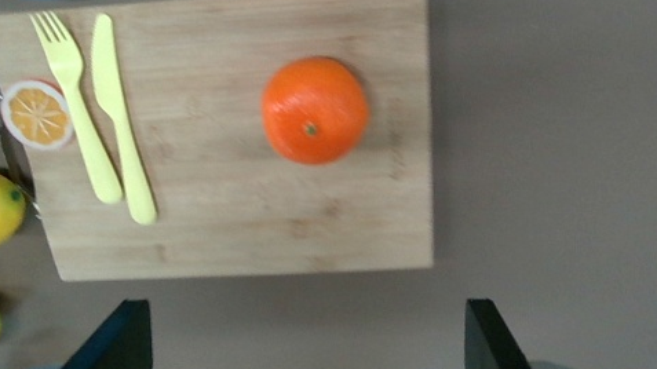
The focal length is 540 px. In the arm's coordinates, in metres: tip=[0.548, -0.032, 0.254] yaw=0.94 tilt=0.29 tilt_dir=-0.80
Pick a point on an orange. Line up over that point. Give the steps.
Orange: at (316, 109)
Where the gripper would land: (342, 86)
Offset right in the picture ≈ -0.018 m
Offset up in the picture ≈ -0.012 m
Picture right, in the arm's axes = (cos(yaw), sin(yaw)) = (cos(0.94), sin(0.94)) = (0.590, 0.808)
Picture up, in the arm's axes = (-sin(yaw), cos(yaw)) = (-0.808, 0.590)
Move = offset right × picture right + offset up × picture up = -0.018 × (0.590, 0.808) + (-0.012) × (-0.808, 0.590) = (-0.001, -0.022) m
Goal = tip + move = (0.548, -0.032) + (-0.001, -0.022) = (0.547, -0.054) m
Length of the move = √((-0.001)² + (-0.022)²) = 0.022 m
Lined up before moving (within 0.02 m)? 0.022 ≥ 0.02, so no
